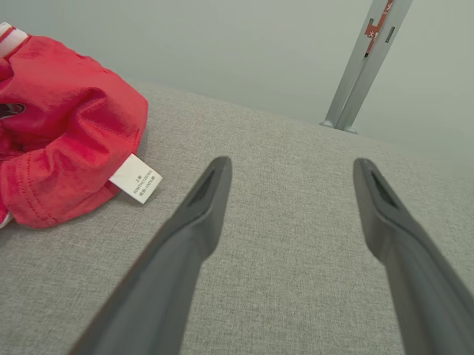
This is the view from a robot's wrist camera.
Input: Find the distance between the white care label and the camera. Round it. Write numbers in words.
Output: twenty-three centimetres
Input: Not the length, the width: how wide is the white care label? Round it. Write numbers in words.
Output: three centimetres
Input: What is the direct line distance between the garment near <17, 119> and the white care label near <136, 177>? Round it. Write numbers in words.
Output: nine centimetres
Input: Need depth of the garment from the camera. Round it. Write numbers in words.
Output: twenty-one centimetres
